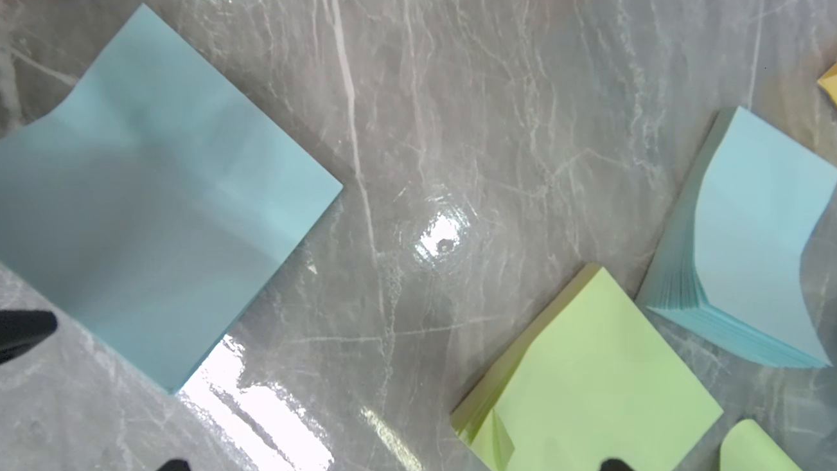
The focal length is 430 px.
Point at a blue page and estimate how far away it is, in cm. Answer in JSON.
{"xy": [209, 187], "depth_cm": 13.9}
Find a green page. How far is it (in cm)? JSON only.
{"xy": [594, 394], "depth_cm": 15.7}
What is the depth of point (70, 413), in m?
0.144
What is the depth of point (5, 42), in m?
0.132
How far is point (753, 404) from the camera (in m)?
0.179
